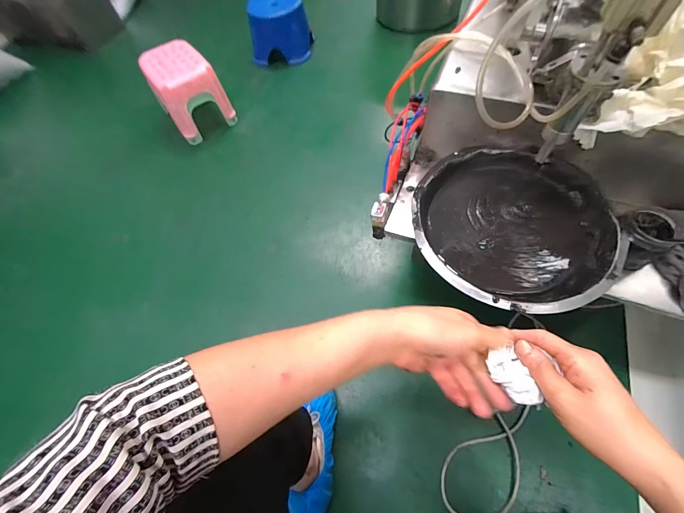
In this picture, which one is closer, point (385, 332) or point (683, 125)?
point (385, 332)

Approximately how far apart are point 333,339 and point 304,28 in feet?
4.453

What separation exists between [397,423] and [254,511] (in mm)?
325

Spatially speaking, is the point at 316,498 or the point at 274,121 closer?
the point at 316,498

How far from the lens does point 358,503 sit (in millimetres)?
587

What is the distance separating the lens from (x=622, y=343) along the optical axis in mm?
688

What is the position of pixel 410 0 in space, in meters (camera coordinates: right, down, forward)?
(0.281, -1.041, 1.261)

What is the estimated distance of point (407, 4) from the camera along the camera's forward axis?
4.167ft

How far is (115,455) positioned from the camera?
17.2 centimetres

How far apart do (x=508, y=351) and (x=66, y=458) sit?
33.5cm

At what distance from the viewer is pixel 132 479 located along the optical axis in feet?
0.559

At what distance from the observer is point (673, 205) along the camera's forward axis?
0.477 m

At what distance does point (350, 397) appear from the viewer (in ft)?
2.190

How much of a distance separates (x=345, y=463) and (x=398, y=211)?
0.509 m

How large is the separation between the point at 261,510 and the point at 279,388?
0.314 m

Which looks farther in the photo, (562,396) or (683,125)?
(683,125)

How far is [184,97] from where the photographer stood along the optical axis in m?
0.948

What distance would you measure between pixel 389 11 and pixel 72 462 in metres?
1.670

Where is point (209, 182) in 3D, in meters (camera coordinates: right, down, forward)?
(-0.411, -0.231, 0.965)

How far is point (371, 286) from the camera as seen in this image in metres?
0.802

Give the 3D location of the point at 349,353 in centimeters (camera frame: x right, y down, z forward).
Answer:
(0.6, 7.8, 24.8)

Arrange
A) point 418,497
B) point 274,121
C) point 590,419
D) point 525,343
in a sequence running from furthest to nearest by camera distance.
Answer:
point 274,121 → point 418,497 → point 525,343 → point 590,419

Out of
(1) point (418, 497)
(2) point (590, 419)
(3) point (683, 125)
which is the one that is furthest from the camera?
(1) point (418, 497)
